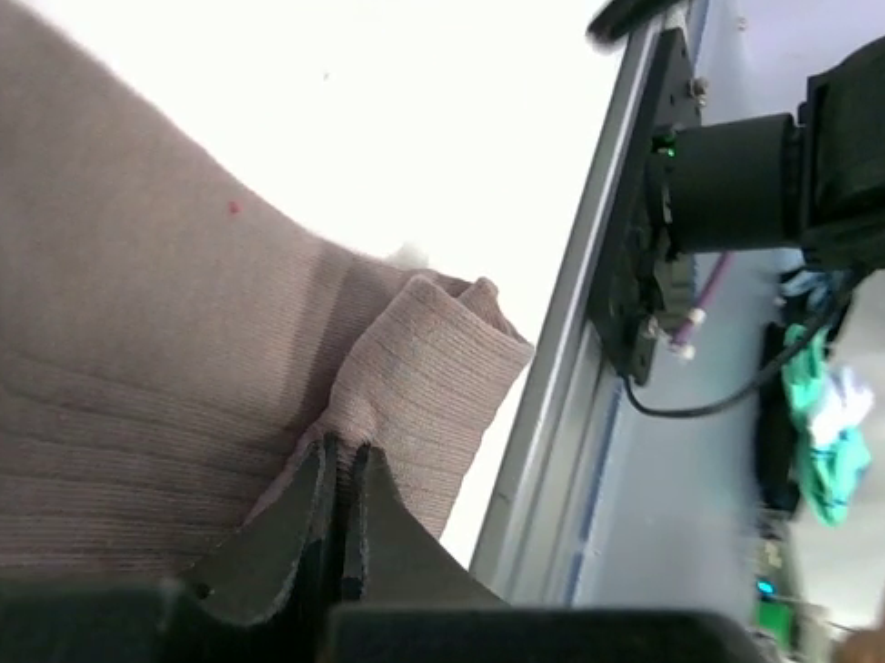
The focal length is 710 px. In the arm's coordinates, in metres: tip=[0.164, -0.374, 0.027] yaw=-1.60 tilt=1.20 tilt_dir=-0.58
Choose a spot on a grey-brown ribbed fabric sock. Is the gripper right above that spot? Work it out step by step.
Grey-brown ribbed fabric sock: pixel (77, 347)
Going straight down, the gripper lands at: (292, 455)
Error right in the picture: about -0.054 m
Error up in the picture: about 0.020 m
Picture right, in the arm's axes = (cos(yaw), sin(yaw)) = (cos(-1.60), sin(-1.60)) = (-0.029, -1.000)
Picture up, in the arm's axes = (-sin(yaw), cos(yaw)) = (1.000, -0.029)
Move = error right * picture right + error up * picture up = -0.054 * (-0.029, -1.000) + 0.020 * (1.000, -0.029) = (0.022, 0.053) m
Target = tip + move = (0.164, -0.374) + (0.022, 0.053) = (0.186, -0.321) m
Length of the move = sqrt(0.022^2 + 0.053^2) = 0.057 m
Lined up (within 0.02 m)? 0.057 >= 0.02, so no
